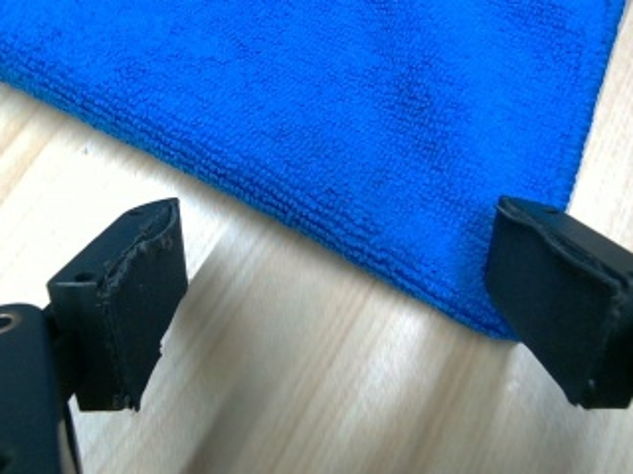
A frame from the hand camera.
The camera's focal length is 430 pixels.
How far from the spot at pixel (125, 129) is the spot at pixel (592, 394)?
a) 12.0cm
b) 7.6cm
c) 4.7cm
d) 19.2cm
a) 12.0cm
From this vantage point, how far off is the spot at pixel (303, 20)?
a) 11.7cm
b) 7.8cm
a) 11.7cm
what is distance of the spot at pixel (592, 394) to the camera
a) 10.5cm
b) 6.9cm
b) 6.9cm
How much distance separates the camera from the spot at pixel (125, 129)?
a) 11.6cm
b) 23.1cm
a) 11.6cm
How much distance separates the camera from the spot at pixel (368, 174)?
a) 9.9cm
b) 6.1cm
a) 9.9cm
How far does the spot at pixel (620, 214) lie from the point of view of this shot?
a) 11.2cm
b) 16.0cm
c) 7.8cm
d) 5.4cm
a) 11.2cm
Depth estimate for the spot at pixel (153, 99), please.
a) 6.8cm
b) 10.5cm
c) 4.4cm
b) 10.5cm
